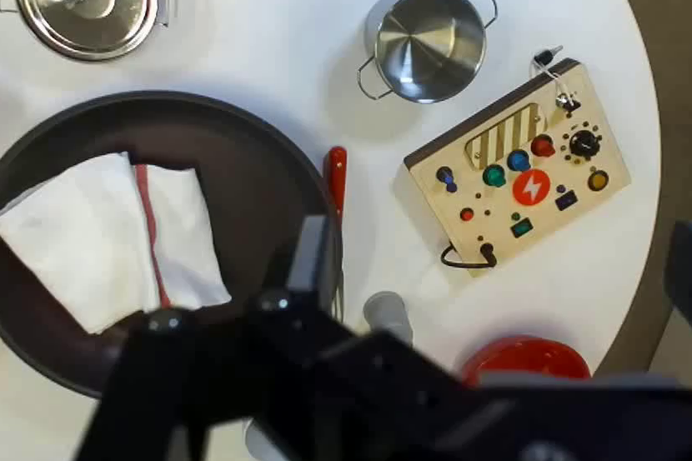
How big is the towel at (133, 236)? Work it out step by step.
Real size ≈ 16.0 cm
Edges: (26, 265), (208, 217)
Apparent size = √((208 − 26)² + (265 − 217)²) = 188 px
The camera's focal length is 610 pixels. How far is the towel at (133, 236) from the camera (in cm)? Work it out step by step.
Depth = focal length × real size / apparent size = 610 × 16.0 / 188 = 51.9 cm
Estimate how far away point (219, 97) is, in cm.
54.6
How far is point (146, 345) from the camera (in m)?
0.10
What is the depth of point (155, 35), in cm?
51.8
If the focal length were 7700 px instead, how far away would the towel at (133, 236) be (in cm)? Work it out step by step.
Depth = focal length × real size / apparent size = 7700 × 16.0 / 188 = 655.3 cm
